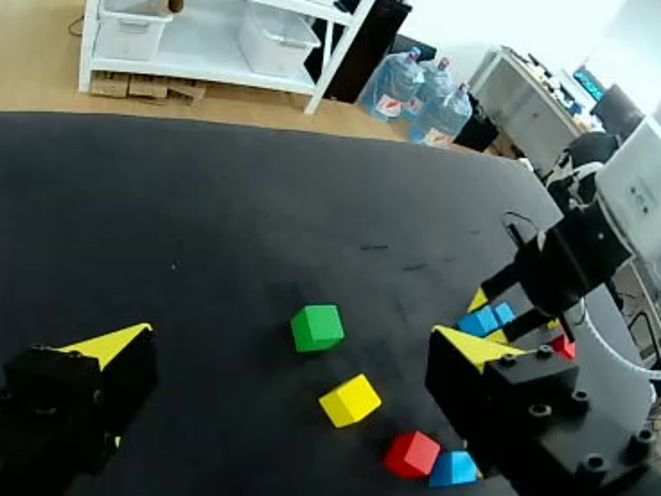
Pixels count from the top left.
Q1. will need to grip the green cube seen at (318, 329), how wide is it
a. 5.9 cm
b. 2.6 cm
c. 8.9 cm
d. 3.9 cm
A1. d

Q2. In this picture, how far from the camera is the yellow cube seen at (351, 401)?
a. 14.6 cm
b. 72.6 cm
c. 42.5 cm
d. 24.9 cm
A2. d

